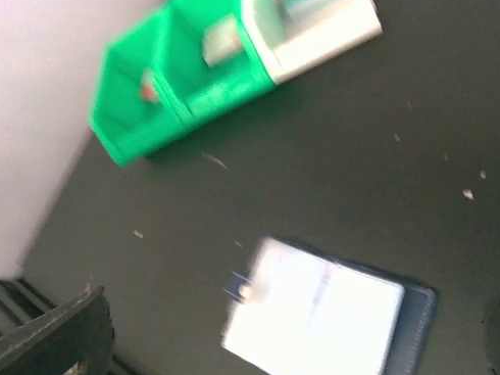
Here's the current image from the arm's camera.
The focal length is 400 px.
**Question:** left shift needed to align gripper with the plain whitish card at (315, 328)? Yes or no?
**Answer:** No.

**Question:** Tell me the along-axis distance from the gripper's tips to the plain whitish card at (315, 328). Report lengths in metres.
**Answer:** ~0.150 m.

